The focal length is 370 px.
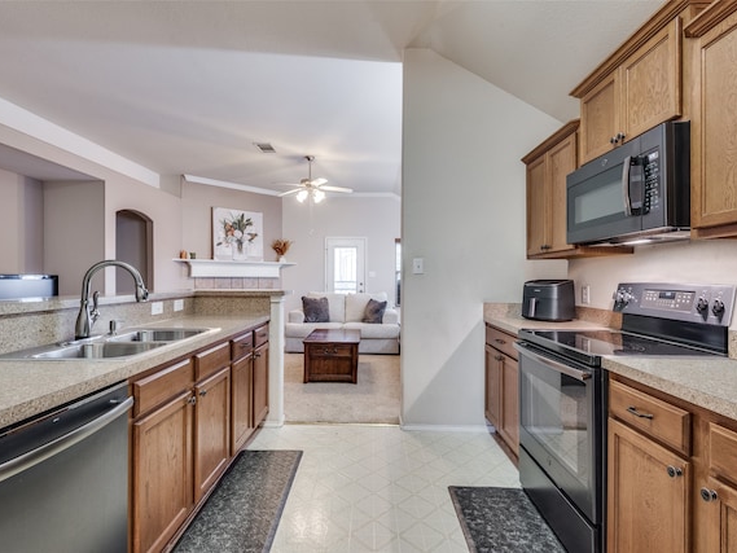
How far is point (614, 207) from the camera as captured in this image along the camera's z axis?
1.70 m

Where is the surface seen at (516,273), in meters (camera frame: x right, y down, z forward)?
(1.10, -0.02, 2.77)

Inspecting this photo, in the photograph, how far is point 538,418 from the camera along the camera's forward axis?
1.83m

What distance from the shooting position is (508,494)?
1962 mm

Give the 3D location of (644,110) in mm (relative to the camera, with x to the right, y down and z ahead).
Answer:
(1137, -685, 1547)

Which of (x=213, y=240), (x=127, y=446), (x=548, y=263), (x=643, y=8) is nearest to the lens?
(x=127, y=446)

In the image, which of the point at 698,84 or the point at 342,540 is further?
the point at 342,540

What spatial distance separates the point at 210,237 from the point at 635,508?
6279 mm

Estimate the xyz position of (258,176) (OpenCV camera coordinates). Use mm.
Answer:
(-1814, -1638, 5975)

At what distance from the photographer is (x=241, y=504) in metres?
1.82

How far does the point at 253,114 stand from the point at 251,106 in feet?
0.56

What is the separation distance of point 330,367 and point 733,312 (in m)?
3.17

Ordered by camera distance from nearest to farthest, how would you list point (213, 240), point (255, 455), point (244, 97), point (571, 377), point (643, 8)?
point (571, 377), point (643, 8), point (255, 455), point (244, 97), point (213, 240)

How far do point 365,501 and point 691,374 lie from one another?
4.90 feet

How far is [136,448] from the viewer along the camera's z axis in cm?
120

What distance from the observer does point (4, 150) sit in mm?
3492

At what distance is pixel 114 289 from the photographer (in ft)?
15.9

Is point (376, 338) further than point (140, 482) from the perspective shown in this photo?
Yes

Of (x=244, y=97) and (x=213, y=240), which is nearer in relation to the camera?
(x=244, y=97)

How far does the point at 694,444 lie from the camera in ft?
3.38

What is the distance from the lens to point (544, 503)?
1.74m

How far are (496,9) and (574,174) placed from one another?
44.6 inches

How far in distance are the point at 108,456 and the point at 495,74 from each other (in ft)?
9.99
